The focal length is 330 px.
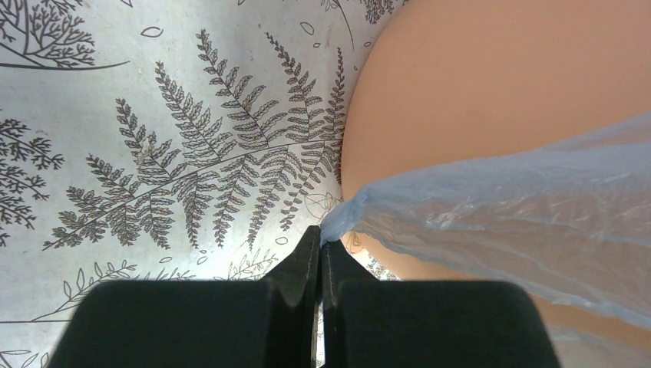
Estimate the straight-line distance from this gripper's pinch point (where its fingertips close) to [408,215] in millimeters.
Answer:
40

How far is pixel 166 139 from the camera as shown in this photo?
12.2 cm

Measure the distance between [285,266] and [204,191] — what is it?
6.3 centimetres

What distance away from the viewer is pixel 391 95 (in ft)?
0.522

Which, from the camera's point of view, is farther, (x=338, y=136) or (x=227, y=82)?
(x=338, y=136)

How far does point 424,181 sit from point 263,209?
0.264 ft

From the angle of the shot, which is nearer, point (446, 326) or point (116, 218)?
point (446, 326)

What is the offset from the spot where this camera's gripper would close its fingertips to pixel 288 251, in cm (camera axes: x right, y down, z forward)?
(-2.0, 1.8, 4.1)

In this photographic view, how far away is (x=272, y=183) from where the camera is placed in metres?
0.165

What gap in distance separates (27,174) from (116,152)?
2.4cm

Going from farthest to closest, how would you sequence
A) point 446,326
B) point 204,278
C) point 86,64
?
point 204,278 → point 86,64 → point 446,326

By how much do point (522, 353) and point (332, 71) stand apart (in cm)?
15.8

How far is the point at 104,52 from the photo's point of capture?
100mm

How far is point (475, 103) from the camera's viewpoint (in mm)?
127

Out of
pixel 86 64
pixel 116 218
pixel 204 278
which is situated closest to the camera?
pixel 86 64

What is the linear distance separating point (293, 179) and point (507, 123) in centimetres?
10.2

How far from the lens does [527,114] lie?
0.374 ft

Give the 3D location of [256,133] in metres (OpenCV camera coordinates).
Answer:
(-0.032, -0.025, 0.149)

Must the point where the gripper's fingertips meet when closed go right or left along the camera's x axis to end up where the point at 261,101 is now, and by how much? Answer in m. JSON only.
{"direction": "left", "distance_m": 0.027}

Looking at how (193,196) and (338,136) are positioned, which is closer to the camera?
(193,196)

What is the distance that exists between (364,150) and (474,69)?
0.066 metres

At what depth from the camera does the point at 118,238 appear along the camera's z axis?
121mm

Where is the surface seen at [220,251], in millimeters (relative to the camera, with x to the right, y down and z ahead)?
(-50, 30, 156)

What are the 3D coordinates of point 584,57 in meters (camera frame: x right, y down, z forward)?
(0.079, -0.040, 0.101)

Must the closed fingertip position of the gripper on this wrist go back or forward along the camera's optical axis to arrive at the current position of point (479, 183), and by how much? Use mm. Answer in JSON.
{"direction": "back", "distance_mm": 28}

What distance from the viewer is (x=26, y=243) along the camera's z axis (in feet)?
0.336

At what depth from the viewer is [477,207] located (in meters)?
0.121
